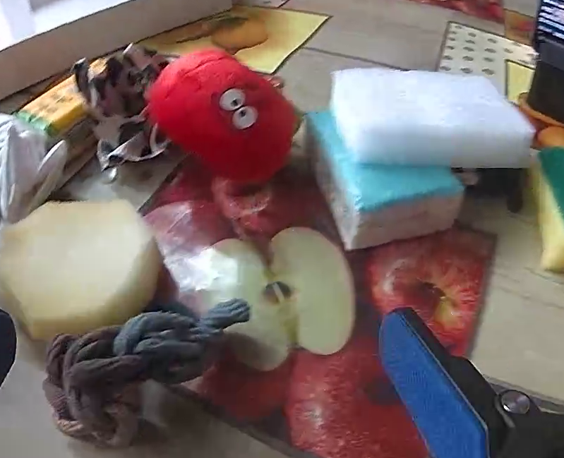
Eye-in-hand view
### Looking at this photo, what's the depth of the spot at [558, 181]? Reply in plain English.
Seen from the camera, the spot at [558, 181] lies at a depth of 173 mm.

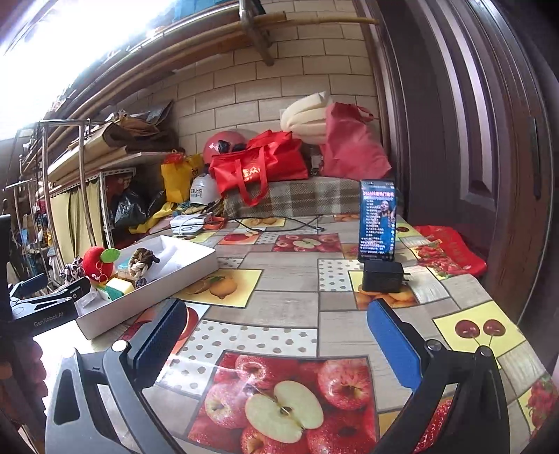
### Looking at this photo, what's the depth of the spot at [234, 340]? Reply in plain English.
Seen from the camera, the spot at [234, 340] lies at a depth of 240 mm.

